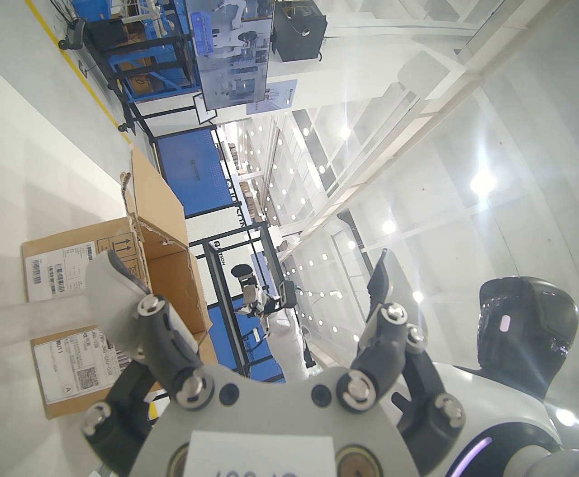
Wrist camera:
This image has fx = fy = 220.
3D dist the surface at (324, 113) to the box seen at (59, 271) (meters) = 5.83
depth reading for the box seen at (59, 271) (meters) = 0.27
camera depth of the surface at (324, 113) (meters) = 5.02
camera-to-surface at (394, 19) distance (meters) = 3.13
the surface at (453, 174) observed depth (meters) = 4.66
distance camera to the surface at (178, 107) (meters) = 3.23
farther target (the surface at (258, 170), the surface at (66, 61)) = surface at (258, 170)
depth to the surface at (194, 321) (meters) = 0.55
